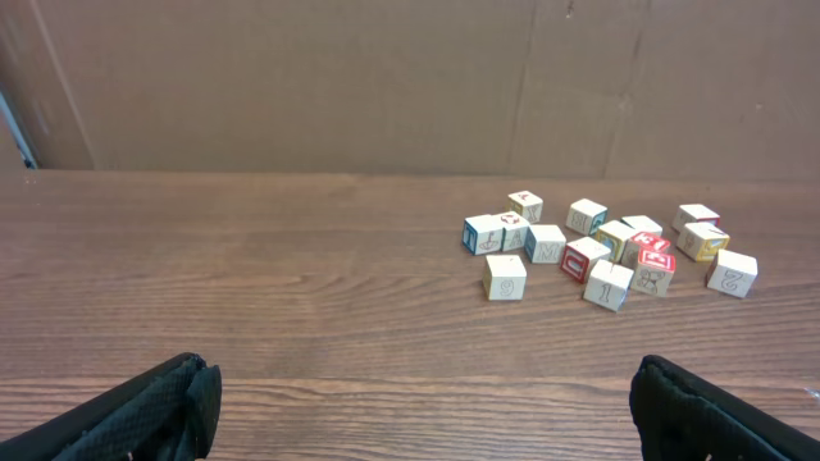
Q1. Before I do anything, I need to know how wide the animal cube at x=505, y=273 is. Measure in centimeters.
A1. 3.6cm

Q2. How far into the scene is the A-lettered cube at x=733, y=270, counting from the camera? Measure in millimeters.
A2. 374mm

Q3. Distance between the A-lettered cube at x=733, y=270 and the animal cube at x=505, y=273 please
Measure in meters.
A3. 0.212m

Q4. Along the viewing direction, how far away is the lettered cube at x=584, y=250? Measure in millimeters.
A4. 390mm

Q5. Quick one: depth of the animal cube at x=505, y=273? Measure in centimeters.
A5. 36.0cm

